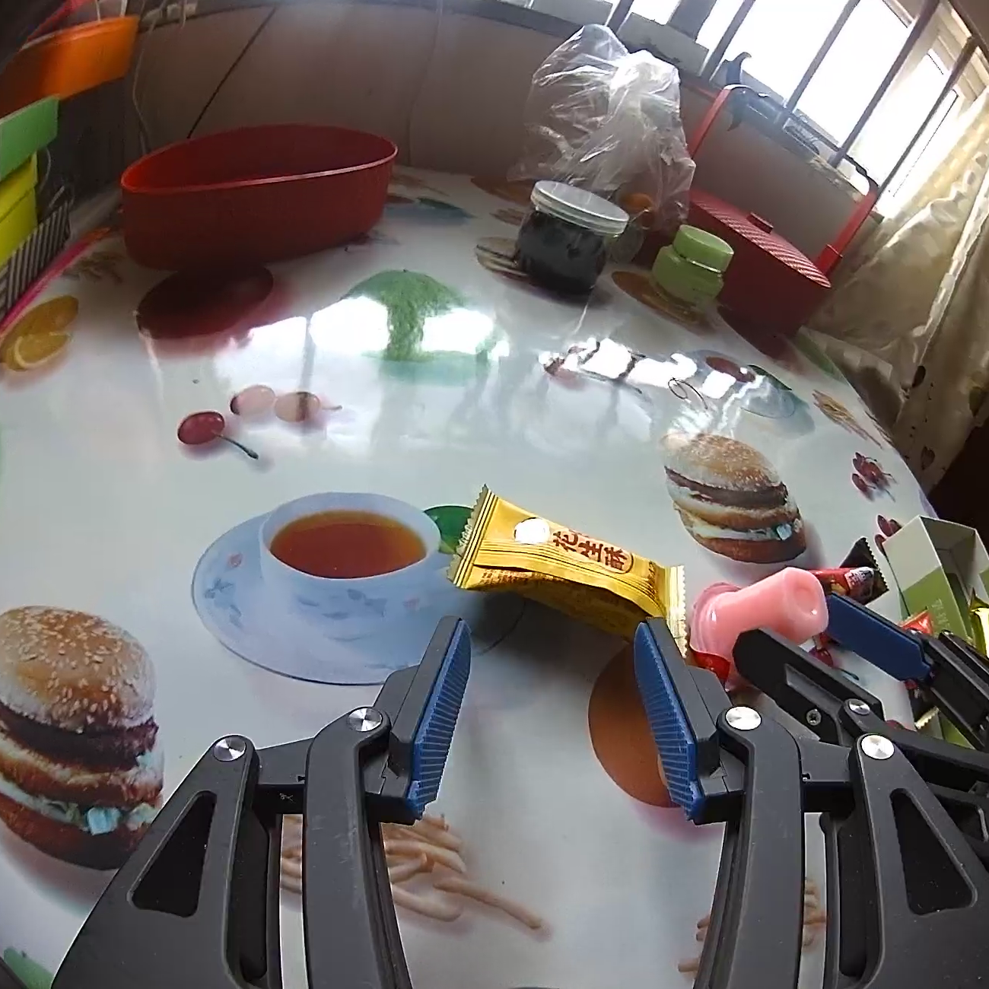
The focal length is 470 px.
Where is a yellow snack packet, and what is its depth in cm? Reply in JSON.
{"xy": [596, 582], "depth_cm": 14.1}
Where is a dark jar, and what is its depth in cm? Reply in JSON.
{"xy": [566, 235], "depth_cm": 27.0}
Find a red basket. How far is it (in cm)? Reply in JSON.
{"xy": [278, 190], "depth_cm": 17.7}
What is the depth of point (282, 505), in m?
0.14
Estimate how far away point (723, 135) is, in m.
0.41
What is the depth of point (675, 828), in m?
0.12
